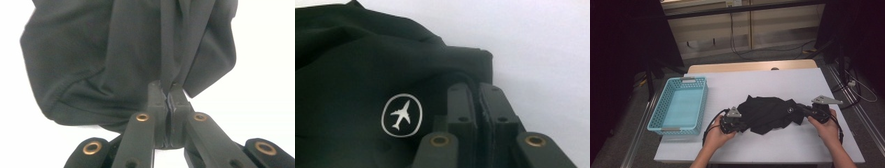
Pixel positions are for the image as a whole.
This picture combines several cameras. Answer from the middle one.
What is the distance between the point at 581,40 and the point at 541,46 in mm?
36

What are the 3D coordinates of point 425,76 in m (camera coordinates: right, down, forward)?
(-0.009, -0.004, 0.138)

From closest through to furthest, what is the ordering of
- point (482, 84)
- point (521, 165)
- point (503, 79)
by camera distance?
point (521, 165), point (482, 84), point (503, 79)

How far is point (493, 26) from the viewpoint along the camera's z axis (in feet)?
0.781

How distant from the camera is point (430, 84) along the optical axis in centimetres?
13.7

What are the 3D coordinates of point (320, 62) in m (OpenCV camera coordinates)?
(-0.080, -0.014, 0.160)

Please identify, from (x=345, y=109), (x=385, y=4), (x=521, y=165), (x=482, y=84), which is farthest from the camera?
(x=385, y=4)

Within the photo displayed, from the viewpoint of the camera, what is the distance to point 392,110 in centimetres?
13.3

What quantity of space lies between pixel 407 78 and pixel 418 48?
25mm

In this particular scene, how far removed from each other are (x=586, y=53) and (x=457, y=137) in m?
0.171

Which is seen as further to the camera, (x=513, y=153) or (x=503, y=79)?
(x=503, y=79)

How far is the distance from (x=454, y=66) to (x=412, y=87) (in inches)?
1.09

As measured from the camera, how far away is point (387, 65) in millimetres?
144

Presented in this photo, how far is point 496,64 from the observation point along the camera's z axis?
0.203m

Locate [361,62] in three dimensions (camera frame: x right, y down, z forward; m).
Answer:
(-0.050, -0.014, 0.150)

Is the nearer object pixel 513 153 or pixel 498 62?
pixel 513 153

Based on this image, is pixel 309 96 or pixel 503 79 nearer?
pixel 309 96

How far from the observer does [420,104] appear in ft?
0.431

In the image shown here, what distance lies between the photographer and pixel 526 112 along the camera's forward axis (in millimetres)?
166

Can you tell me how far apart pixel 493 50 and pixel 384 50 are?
10.5cm

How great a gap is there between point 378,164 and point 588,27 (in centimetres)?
21.4

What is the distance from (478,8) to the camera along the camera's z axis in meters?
0.264

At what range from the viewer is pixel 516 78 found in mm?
189
